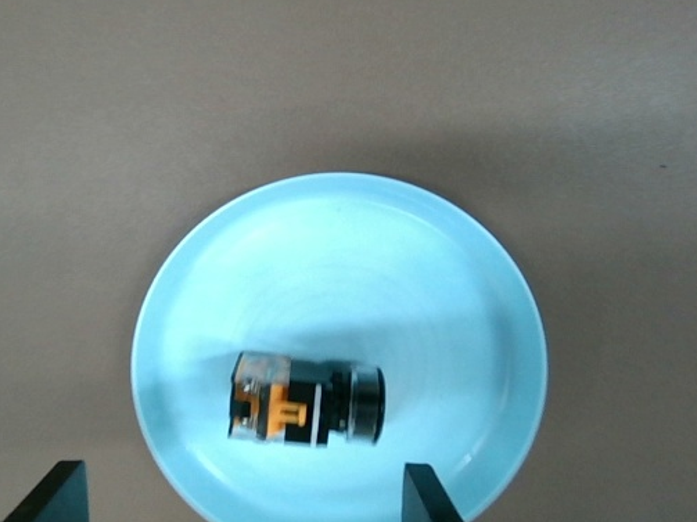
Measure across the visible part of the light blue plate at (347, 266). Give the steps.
Real size: about 18.5 cm
Opposite edges: (157, 460), (519, 272)
Apparent size = sqrt((519 - 157)^2 + (460 - 272)^2) = 408 px
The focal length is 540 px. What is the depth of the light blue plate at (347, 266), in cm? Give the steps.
Distance from the camera = focal length * real size / apparent size = 540 * 18.5 / 408 = 24.5 cm
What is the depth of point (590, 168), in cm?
23.4
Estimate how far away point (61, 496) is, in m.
0.133
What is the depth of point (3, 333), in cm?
26.6
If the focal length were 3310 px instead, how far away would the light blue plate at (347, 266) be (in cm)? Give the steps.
Distance from the camera = focal length * real size / apparent size = 3310 * 18.5 / 408 = 150.1 cm
